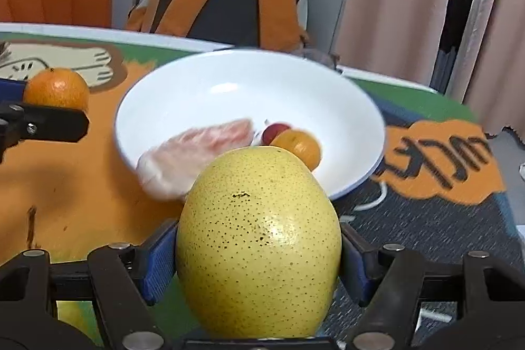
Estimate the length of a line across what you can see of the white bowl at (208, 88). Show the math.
Real size: about 20.5 cm
Edges: (122, 99), (384, 137)
Size in pixels = sqrt((384 - 122)^2 + (137 - 99)^2) = 265 px
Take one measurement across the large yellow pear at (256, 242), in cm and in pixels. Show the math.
Real size: about 4.9 cm
Edges: (177, 242), (340, 242)
Size in pixels = 340 - 177 = 163 px
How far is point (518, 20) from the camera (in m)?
1.26
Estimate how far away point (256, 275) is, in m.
0.10
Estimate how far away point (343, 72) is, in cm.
44.2
